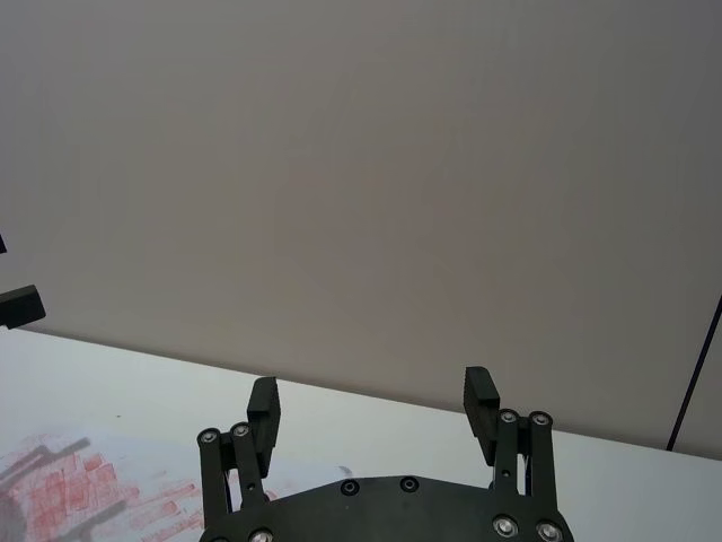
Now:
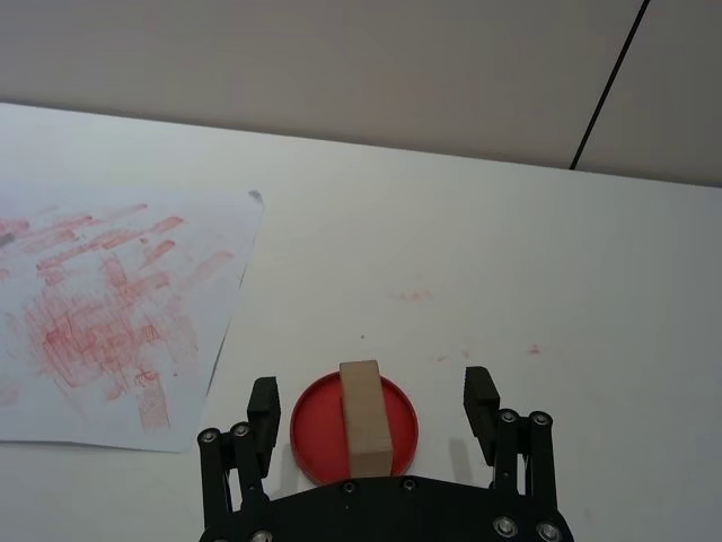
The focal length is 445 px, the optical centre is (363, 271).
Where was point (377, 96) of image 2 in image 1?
[460, 371]
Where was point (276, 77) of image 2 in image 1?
[370, 349]
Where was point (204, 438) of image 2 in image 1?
on the gripper
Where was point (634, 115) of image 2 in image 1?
out of view
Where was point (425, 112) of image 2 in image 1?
[506, 387]
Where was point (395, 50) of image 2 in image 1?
[479, 336]
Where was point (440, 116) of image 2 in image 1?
[521, 392]
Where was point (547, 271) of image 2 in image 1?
out of view
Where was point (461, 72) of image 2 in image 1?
[541, 357]
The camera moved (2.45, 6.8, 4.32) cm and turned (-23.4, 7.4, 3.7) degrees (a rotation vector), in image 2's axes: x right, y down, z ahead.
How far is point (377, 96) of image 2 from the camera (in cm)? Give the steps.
In image 1: (460, 371)
Lens distortion: small
With the camera's turn undone = (460, 371) rotated by (23.4, -7.4, -3.7) degrees = (400, 182)
Disparity in y = 182 − 96 = 86 px
Pixels from centre = 182 − 271 = -89 px
Depth = (focal length × move down − pixels from centre × move ahead) ÷ disparity = (445 × 6.8 − (-89) × 4.32) ÷ 86 = (3026 − (-384.48)) ÷ 86 = 3410.48 ÷ 86 = 39.7 cm
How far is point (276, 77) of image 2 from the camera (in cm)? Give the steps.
In image 1: (370, 349)
Lens distortion: small
With the camera's turn undone = (370, 349) rotated by (23.4, -7.4, -3.7) degrees = (310, 166)
Disparity in y = 166 − 77 = 89 px
Pixels from centre = 166 − 271 = -105 px
Depth = (focal length × move down − pixels from centre × move ahead) ÷ disparity = (445 × 6.8 − (-105) × 4.32) ÷ 89 = (3026 − (-453.6)) ÷ 89 = 3479.6 ÷ 89 = 39.1 cm
